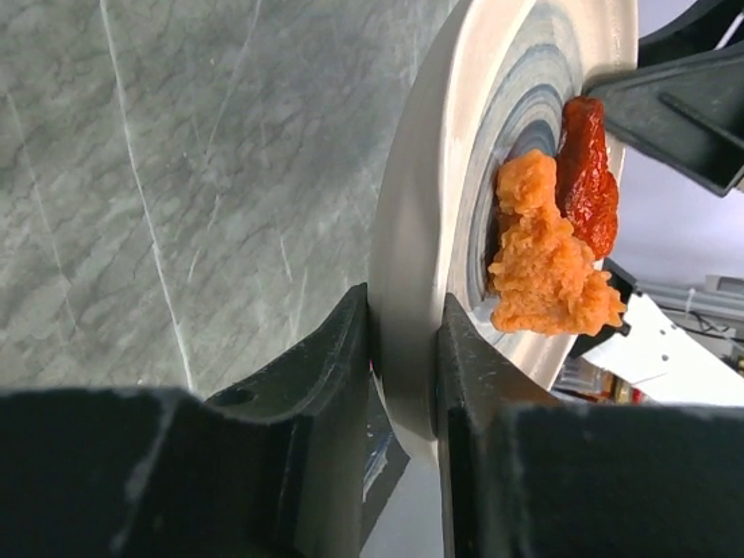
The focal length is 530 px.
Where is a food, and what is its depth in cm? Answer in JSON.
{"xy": [547, 281], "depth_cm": 18.0}
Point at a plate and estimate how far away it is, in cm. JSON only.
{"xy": [547, 23], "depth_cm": 18.2}
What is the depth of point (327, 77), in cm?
32.8
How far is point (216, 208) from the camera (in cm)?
27.1
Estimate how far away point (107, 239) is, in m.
0.225
